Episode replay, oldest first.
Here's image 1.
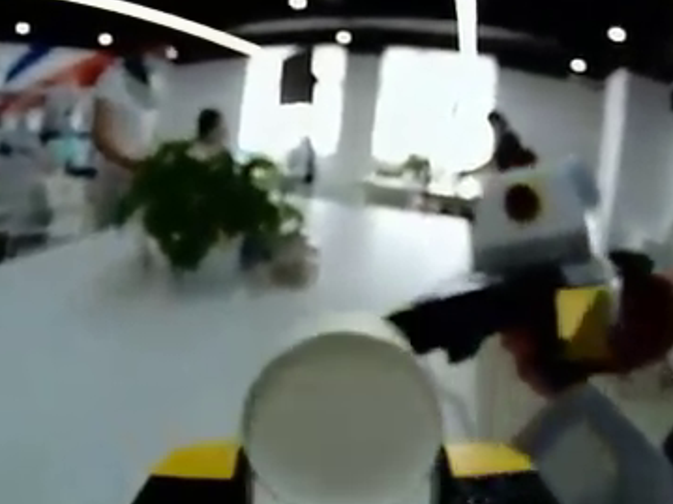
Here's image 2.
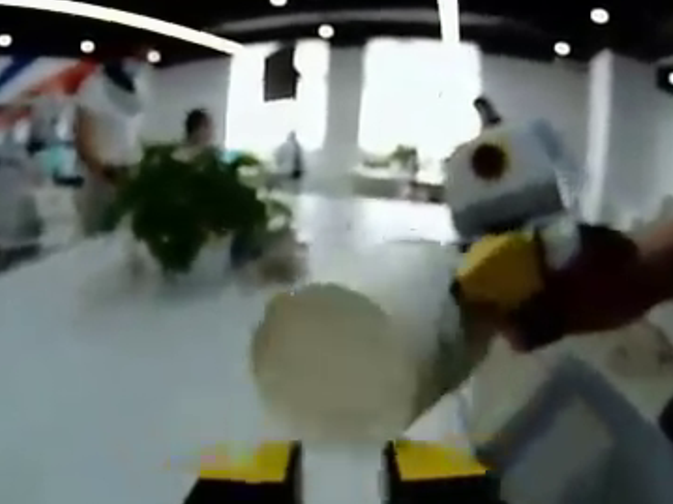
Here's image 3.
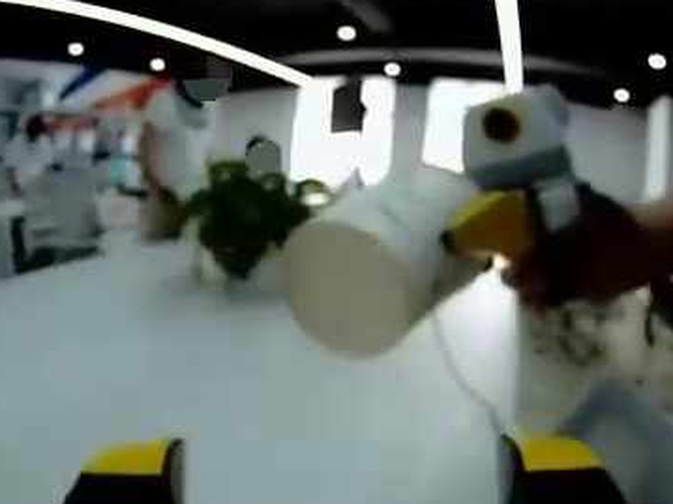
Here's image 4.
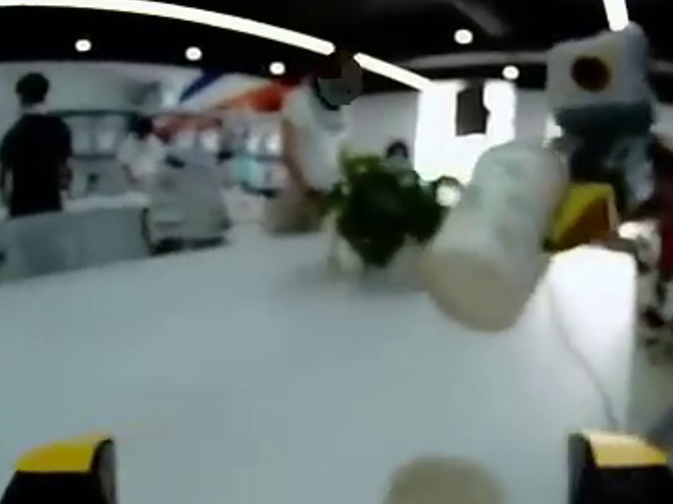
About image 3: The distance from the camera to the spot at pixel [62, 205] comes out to 2090 mm.
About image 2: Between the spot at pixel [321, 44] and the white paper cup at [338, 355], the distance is 5878 mm.
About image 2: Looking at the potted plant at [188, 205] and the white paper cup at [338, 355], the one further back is the potted plant.
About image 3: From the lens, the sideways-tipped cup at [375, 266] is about 137 mm away.
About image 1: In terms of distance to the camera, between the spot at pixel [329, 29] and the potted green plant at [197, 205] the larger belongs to the spot at pixel [329, 29].
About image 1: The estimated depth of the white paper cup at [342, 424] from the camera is 101 mm.
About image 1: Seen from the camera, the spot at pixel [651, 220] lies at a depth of 3621 mm.
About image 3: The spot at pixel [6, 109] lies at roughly 3314 mm from the camera.
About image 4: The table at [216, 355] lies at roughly 567 mm from the camera.
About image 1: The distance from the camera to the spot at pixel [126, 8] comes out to 3201 mm.
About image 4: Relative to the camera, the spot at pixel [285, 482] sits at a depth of 323 mm.
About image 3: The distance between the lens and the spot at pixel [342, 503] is 328 mm.
